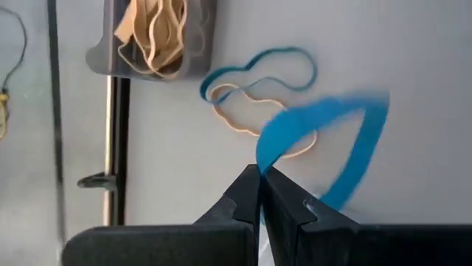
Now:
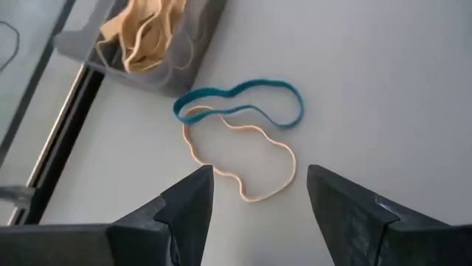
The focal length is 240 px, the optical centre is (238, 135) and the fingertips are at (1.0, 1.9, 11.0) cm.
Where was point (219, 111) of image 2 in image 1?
[240, 87]
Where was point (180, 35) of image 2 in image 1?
[188, 23]
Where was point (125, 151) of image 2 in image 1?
[170, 134]
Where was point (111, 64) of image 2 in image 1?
[132, 60]
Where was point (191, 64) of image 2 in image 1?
[205, 47]
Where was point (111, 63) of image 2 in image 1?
[132, 59]
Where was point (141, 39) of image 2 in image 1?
[154, 35]
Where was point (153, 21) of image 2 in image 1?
[159, 14]
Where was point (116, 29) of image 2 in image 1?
[130, 31]
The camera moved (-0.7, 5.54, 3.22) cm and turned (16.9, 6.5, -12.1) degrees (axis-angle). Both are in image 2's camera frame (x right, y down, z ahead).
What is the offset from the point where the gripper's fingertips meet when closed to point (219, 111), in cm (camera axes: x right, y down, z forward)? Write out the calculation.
Same point in image 1: (240, 87)
Lens distortion: small
Without the rotation = (240, 87) rotated by (-16.9, -6.5, 12.1) degrees = (215, 157)
Parallax in y = 157 − 111 = 46 px
Pixels from centre = 157 − 135 = 22 px
Depth = (focal length × move down − pixels from centre × move ahead) / parallax = (240 × 5.54 − 22 × 3.22) / 46 = (1329.6 − 70.84) / 46 = 1258.76 / 46 = 27.4 cm
Right of the camera = (x − centre x) × depth / focal length = (219 − 238) × 27.4 / 240 = -2.2 cm
Down from the camera = (y − centre y) × depth / focal length = (111 − 135) × 27.4 / 240 = -2.7 cm
From the fingertips = (right, down, depth) − fingertips = (-2.2, -2.7, 27.4) − (1.0, 1.9, 11.0) = (-3.2, -4.6, 16.4) cm
Between the fingers? no
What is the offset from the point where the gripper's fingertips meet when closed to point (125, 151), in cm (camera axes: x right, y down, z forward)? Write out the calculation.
Same point in image 1: (170, 134)
Lens distortion: small
Without the rotation = (170, 134) rotated by (-16.9, -6.5, 12.1) degrees = (131, 189)
Parallax in y = 189 − 151 = 38 px
Pixels from centre = 189 − 135 = 54 px
Depth = (focal length × move down − pixels from centre × move ahead) / parallax = (240 × 5.54 − 54 × 3.22) / 38 = (1329.6 − 173.88) / 38 = 1155.72 / 38 = 30.4 cm
Right of the camera = (x − centre x) × depth / focal length = (125 − 238) × 30.4 / 240 = -14.3 cm
Down from the camera = (y − centre y) × depth / focal length = (151 − 135) × 30.4 / 240 = 2.0 cm
From the fingertips = (right, down, depth) − fingertips = (-14.3, 2.0, 30.4) − (1.0, 1.9, 11.0) = (-15.3, 0.1, 19.4) cm
Between the fingers? no
